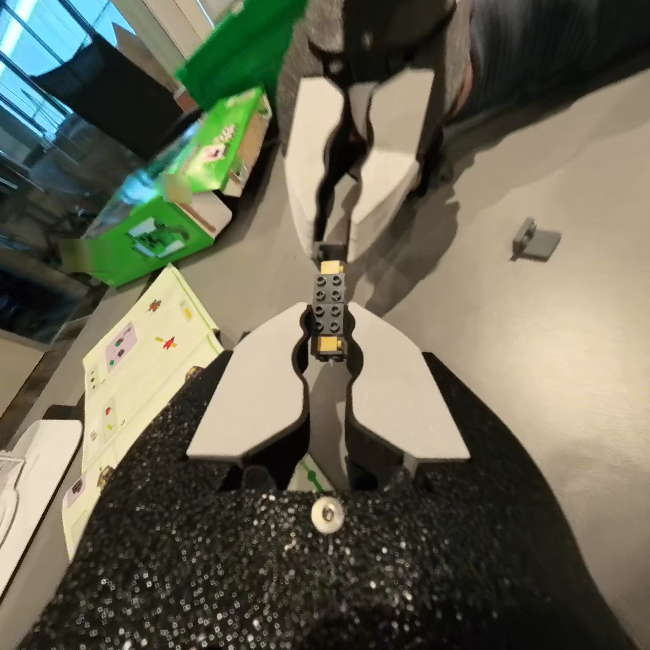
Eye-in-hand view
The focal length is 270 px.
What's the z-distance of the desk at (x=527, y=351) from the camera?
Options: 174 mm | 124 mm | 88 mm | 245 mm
124 mm
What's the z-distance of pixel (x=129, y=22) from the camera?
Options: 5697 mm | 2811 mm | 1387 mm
2811 mm
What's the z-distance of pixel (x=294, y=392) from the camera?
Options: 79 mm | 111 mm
79 mm
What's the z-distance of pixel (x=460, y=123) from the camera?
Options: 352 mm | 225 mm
225 mm
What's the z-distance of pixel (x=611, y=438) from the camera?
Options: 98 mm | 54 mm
98 mm
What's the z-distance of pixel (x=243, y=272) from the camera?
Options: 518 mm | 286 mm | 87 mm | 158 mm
286 mm
